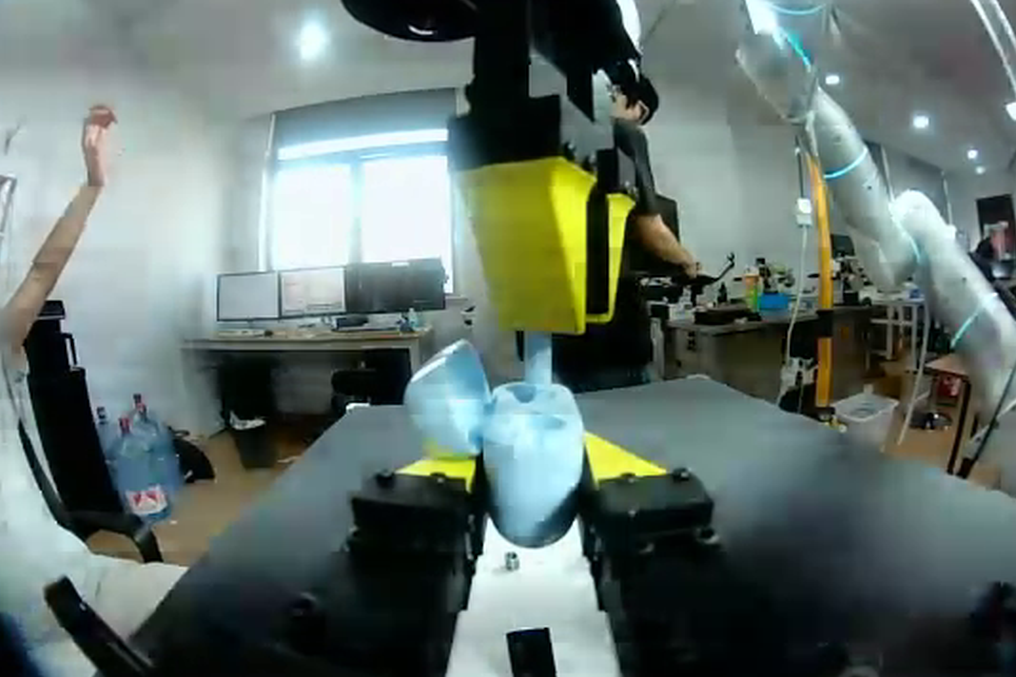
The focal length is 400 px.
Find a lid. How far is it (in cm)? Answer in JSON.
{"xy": [446, 396], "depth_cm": 9.6}
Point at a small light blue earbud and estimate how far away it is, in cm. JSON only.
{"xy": [533, 364], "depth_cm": 10.2}
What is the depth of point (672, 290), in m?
1.779
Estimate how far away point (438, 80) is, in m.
2.649
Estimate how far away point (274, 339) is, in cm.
196.5
